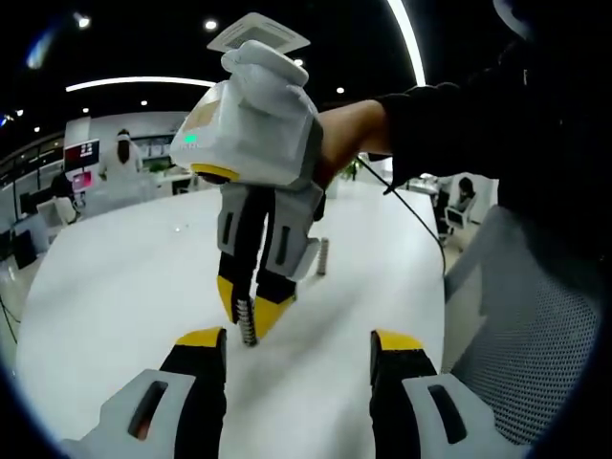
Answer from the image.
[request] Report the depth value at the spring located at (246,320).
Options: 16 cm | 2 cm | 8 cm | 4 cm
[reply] 16 cm
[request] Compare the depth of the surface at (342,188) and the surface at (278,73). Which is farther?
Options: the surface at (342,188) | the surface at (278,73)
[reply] the surface at (342,188)
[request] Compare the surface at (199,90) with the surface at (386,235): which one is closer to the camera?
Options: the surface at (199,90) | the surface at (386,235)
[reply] the surface at (386,235)
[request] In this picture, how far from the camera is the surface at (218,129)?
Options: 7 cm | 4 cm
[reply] 7 cm
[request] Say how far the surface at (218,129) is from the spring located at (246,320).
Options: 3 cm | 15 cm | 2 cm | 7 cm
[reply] 15 cm
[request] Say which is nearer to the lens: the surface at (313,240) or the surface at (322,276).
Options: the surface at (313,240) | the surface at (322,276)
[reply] the surface at (313,240)
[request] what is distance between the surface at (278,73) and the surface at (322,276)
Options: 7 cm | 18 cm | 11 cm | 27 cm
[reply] 27 cm
